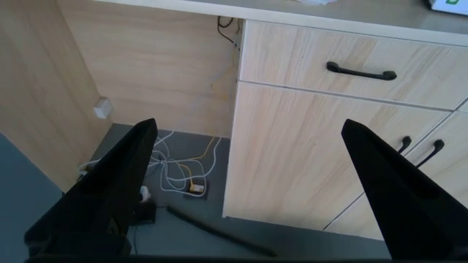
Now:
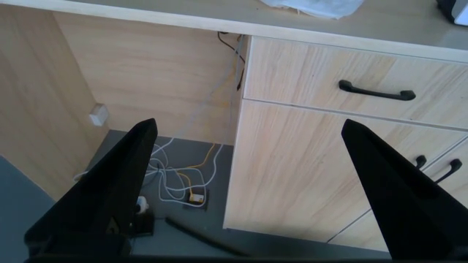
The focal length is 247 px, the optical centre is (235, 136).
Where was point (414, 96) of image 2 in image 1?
[395, 76]
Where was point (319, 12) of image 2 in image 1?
out of view
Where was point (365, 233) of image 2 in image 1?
[359, 219]
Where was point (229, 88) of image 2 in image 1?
[228, 81]
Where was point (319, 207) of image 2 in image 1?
[314, 192]
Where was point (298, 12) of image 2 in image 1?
out of view
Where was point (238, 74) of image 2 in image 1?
[236, 65]
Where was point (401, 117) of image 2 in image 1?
[385, 98]
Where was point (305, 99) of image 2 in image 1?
[296, 81]
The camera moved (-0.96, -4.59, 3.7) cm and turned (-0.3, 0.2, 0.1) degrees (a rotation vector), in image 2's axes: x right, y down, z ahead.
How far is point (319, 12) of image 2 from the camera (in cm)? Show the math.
Match in image 1: out of view, so can't triangulate
Estimated depth ≈ 38.0 cm
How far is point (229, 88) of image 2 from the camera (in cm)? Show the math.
Match in image 1: (228, 81)
Lens distortion: small
With the camera's turn undone = (228, 81) rotated by (0.3, -0.2, -0.1) degrees = (227, 80)
Parallax in y = 80 - 88 = -8 px, too small to triangulate
Estimated depth ≈ 105.4 cm
